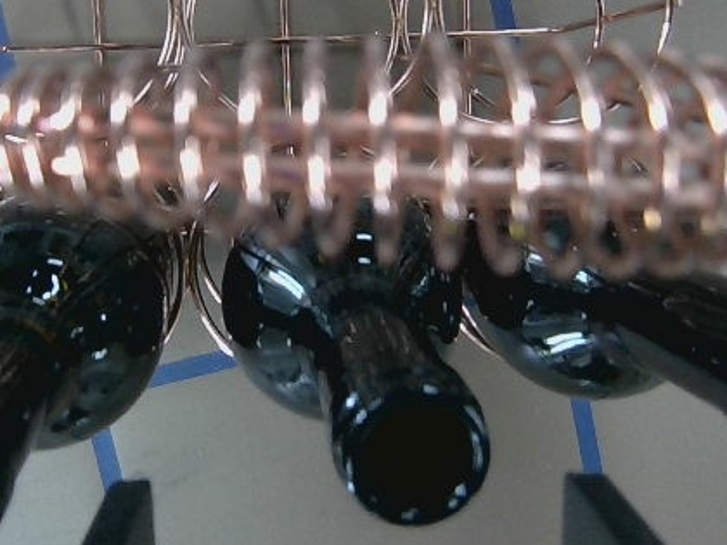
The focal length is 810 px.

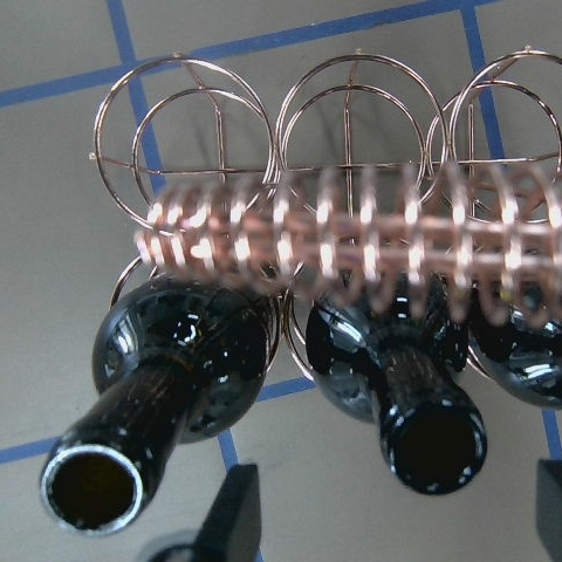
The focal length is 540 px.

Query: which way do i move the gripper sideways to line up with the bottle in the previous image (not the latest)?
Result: left
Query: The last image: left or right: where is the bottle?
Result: left
